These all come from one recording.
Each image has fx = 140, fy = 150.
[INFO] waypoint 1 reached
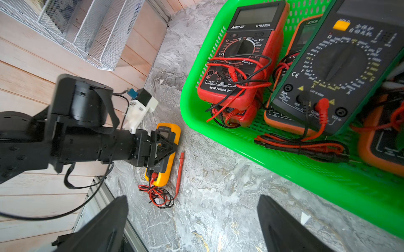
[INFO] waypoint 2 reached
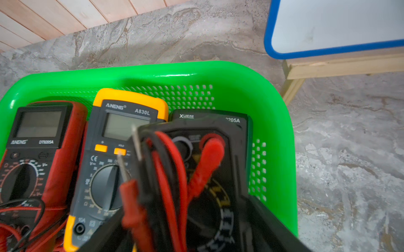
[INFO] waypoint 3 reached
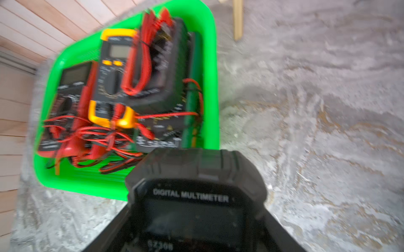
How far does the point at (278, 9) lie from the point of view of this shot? about 24.9 cm
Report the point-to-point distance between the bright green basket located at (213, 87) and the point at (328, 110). about 17.3 cm
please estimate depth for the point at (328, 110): about 19.9 cm
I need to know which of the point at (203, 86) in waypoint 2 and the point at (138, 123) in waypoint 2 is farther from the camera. the point at (203, 86) in waypoint 2
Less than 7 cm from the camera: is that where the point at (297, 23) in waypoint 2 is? no
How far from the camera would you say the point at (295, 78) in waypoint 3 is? about 22.1 cm
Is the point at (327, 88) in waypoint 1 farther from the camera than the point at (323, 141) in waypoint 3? no
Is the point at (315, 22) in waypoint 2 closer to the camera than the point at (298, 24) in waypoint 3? yes
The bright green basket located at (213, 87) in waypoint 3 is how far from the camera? about 16.6 cm
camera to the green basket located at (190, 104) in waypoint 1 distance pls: about 25.8 cm
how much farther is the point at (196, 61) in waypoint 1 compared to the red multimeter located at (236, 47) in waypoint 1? about 5.1 cm
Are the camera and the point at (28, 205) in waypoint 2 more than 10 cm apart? yes
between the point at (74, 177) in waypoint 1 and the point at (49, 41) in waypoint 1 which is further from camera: the point at (74, 177) in waypoint 1
